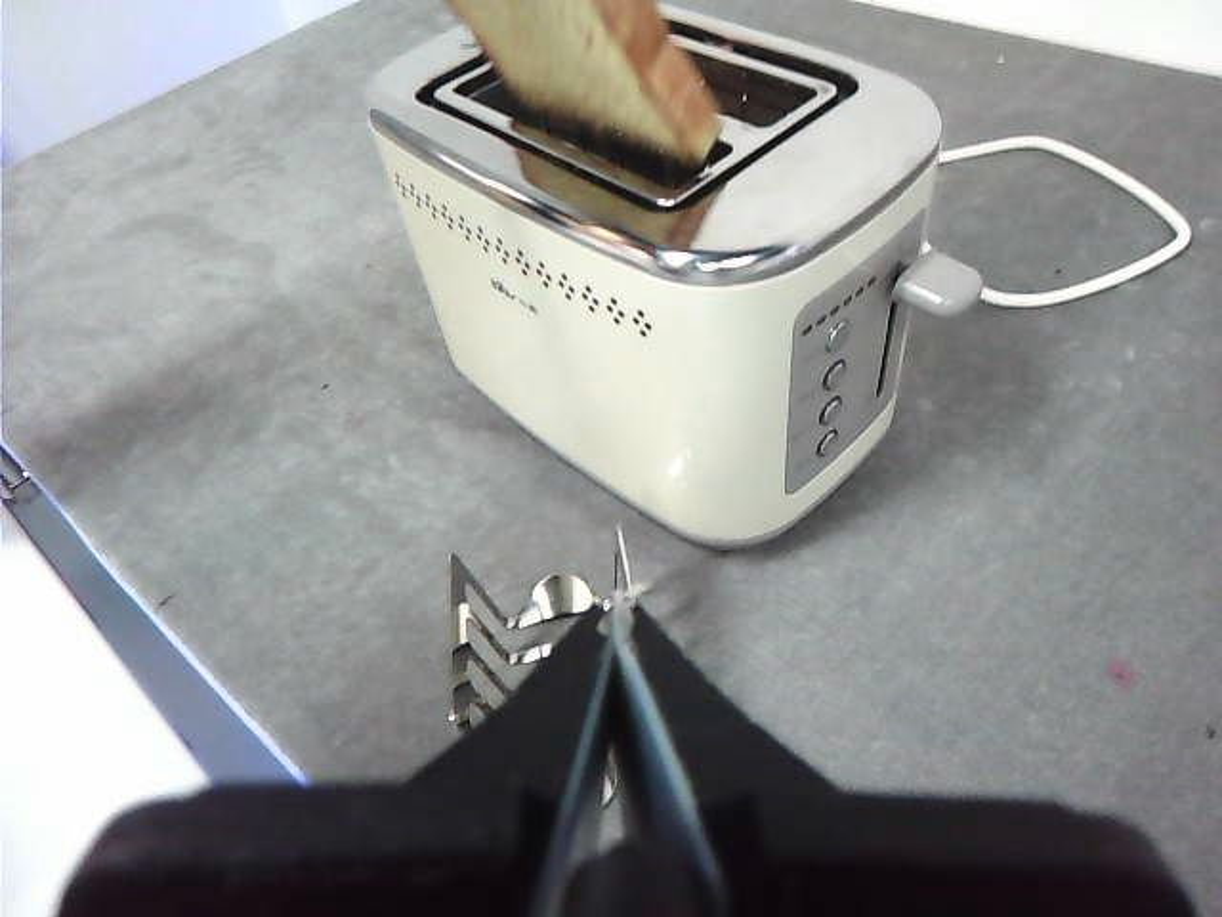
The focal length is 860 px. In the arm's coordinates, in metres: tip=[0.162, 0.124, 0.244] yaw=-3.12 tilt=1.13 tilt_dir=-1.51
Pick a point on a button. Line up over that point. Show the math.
Button: at (837, 335)
Spot straight below the gripper: below the picture
Offset right in the picture: about 0.075 m
Offset up in the picture: about 0.192 m
Picture right, in the arm's axes = (cos(yaw), sin(yaw)) = (cos(-3.12), sin(-3.12)) = (-1.000, -0.022)
Picture up, in the arm's axes = (-sin(yaw), cos(yaw)) = (0.022, -1.000)
Move = offset right * picture right + offset up * picture up = 0.075 * (-1.000, -0.022) + 0.192 * (0.022, -1.000) = (-0.071, -0.194) m
Goal = tip + move = (0.162, 0.124) + (-0.071, -0.194) = (0.091, -0.070) m
Distance to move = sqrt((-0.071)^2 + (-0.194)^2) = 0.207 m
Lined up to begin with (within 0.02 m)? 0.207 >= 0.02, so no
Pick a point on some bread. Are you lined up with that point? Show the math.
Bread: at (600, 65)
Spot straight below the gripper: below the picture
Offset right in the picture: about -0.010 m
Offset up in the picture: about 0.226 m
Picture right, in the arm's axes = (cos(yaw), sin(yaw)) = (cos(-3.12), sin(-3.12)) = (-1.000, -0.022)
Picture up, in the arm's axes = (-sin(yaw), cos(yaw)) = (0.022, -1.000)
Move = offset right * picture right + offset up * picture up = -0.010 * (-1.000, -0.022) + 0.226 * (0.022, -1.000) = (0.015, -0.226) m
Goal = tip + move = (0.162, 0.124) + (0.015, -0.226) = (0.177, -0.102) m
Distance to move = sqrt(0.015^2 + (-0.226)^2) = 0.226 m
Lined up (within 0.02 m)? 0.226 >= 0.02, so no
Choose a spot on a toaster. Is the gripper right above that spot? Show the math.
Toaster: at (694, 329)
Spot straight below the gripper: below the picture
Offset right in the picture: about 0.019 m
Offset up in the picture: about 0.173 m
Picture right, in the arm's axes = (cos(yaw), sin(yaw)) = (cos(-3.12), sin(-3.12)) = (-1.000, -0.022)
Picture up, in the arm's axes = (-sin(yaw), cos(yaw)) = (0.022, -1.000)
Move = offset right * picture right + offset up * picture up = 0.019 * (-1.000, -0.022) + 0.173 * (0.022, -1.000) = (-0.015, -0.173) m
Goal = tip + move = (0.162, 0.124) + (-0.015, -0.173) = (0.147, -0.049) m
Distance to move = sqrt((-0.015)^2 + (-0.173)^2) = 0.174 m
Lined up (within 0.02 m)? 0.174 >= 0.02, so no
